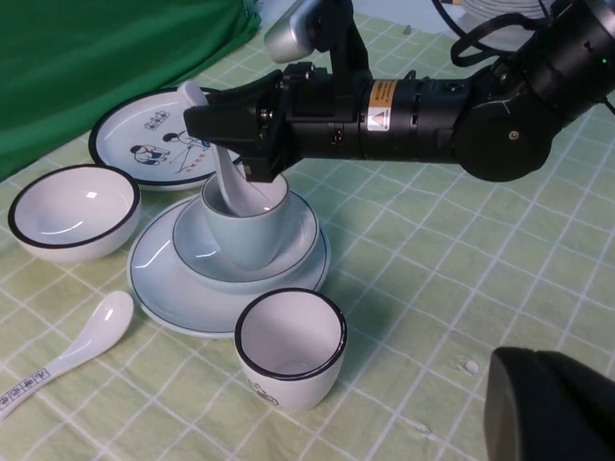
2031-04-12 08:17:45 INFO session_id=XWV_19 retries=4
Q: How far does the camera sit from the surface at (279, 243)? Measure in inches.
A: 19.4 in.
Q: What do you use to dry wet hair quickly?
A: A hair dryer
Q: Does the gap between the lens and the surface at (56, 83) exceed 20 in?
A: Yes.
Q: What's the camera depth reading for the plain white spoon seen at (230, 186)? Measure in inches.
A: 19.0 in.
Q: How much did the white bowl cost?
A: Can't tell from the photo
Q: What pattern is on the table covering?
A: A grid of pale lines
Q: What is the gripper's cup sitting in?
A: The cup is sitting in a bowl that rests on a plate.
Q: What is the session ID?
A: The session ID is XWV_19.
